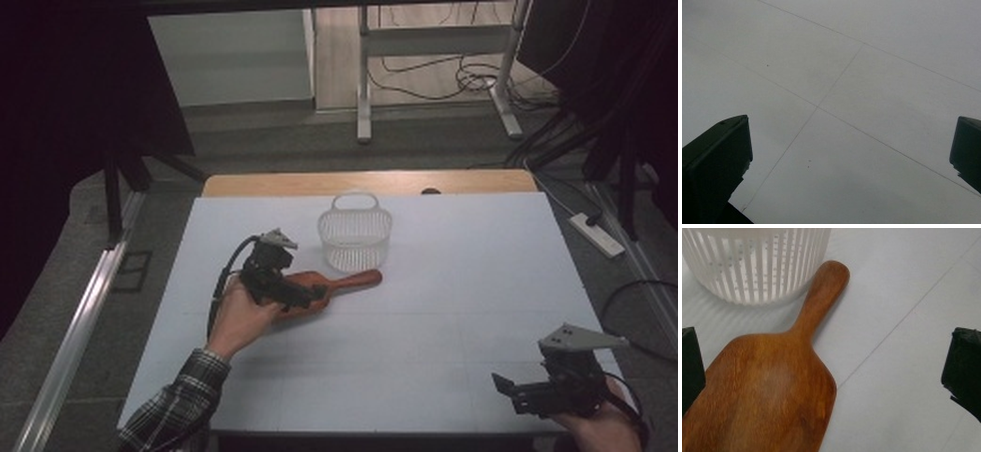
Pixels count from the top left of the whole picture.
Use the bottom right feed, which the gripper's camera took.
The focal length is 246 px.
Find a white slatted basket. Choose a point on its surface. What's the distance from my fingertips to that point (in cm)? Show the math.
Where the fingertips would meet: at (816, 348), depth ≈ 10.8 cm
White slatted basket: at (751, 262), depth ≈ 15.3 cm
Ahead = object depth − fingertip depth = 15.3 − 10.8 = 4.5 cm
Right of the fingertips ≈ -3.9 cm
Down from the fingertips ≈ -5.6 cm
Straight-line distance = √(ahead² + right² + down²) = √(4.5² + (-3.9)² + (-5.6)²) = 8.2 cm
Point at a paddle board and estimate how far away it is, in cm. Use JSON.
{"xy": [764, 409], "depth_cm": 13.8}
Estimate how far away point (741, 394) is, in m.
0.139
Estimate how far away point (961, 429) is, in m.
0.202
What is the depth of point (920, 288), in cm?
25.1
